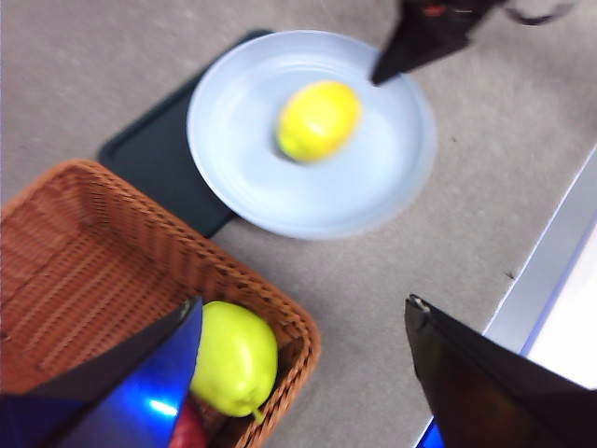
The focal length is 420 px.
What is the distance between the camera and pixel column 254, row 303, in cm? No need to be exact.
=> 35
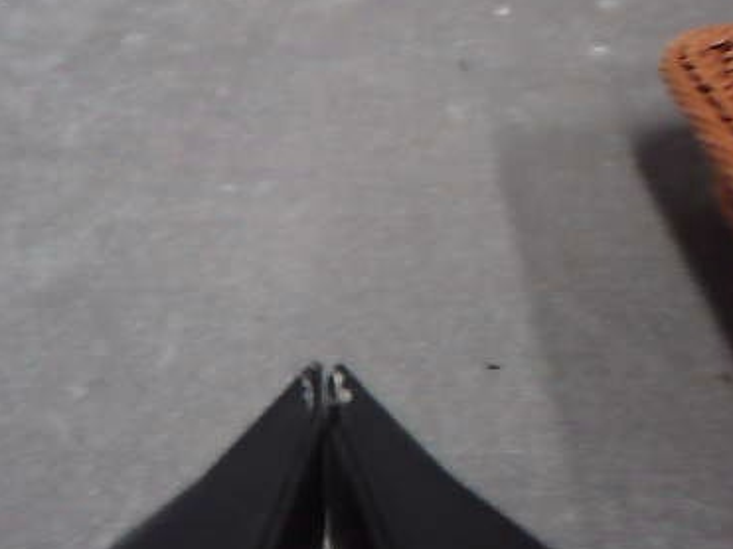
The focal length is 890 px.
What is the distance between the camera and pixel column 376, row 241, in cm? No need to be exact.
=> 36
